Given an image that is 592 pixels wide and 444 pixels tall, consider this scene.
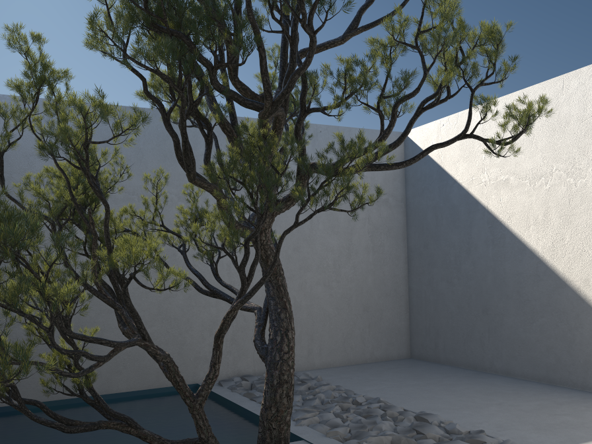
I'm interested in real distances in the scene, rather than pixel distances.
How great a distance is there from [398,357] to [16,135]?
15.6ft

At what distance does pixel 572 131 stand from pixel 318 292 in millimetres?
2975

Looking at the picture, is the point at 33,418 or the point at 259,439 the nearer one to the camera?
the point at 33,418

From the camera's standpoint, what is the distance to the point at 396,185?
7.15 meters

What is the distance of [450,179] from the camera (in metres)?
6.51

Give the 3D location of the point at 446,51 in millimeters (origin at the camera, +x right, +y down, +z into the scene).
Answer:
(642, -723, 2583)

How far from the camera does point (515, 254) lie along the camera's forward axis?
5676 millimetres

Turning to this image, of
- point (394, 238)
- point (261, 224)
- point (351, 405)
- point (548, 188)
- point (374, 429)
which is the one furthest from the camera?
point (394, 238)

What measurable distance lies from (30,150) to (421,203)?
4.21 meters

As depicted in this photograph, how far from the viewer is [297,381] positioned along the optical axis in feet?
18.3

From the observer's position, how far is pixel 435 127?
676 cm

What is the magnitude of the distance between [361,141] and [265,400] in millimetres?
1438

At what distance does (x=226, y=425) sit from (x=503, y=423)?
2.01m

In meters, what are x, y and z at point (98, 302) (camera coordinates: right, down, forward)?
(-1.86, 0.76, 5.44)

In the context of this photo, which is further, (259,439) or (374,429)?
(374,429)

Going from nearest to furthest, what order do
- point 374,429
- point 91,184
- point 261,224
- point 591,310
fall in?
1. point 91,184
2. point 261,224
3. point 374,429
4. point 591,310

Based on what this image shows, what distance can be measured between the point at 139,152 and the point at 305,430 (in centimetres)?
320

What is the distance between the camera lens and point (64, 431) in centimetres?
258

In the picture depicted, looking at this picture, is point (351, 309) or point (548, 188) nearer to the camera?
point (548, 188)

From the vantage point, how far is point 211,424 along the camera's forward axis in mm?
4371

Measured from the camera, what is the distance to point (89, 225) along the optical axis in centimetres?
264

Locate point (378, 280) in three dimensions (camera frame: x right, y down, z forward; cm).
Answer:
(98, 69, 692)

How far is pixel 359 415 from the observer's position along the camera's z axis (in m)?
4.33
